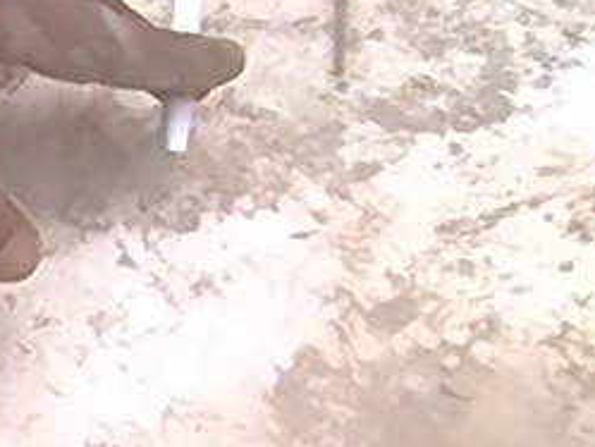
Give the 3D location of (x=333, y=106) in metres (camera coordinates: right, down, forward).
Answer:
(0.011, -0.037, 0.432)

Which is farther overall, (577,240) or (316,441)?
(577,240)

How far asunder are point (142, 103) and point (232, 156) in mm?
34

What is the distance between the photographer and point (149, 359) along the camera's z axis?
0.369 m

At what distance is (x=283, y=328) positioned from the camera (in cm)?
38.0

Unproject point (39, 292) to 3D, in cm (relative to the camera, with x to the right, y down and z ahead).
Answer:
(-7.1, 1.9, 37.8)

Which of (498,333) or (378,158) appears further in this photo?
(378,158)

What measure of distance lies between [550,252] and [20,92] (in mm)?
169

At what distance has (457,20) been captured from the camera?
46.0 cm

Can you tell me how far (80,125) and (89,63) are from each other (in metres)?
0.075

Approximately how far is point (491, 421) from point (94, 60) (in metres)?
0.138

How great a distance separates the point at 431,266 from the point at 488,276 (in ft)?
0.053

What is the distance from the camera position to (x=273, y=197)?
1.334 ft

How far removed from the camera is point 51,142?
413 millimetres

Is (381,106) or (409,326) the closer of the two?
(409,326)

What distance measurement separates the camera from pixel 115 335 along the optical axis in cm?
37.4

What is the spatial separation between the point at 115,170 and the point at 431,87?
0.346ft

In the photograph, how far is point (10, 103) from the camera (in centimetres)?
42.7

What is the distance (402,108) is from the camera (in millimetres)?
433

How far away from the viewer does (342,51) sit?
448 mm

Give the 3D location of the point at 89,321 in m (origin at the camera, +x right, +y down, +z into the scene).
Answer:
(-0.057, 0.027, 0.376)
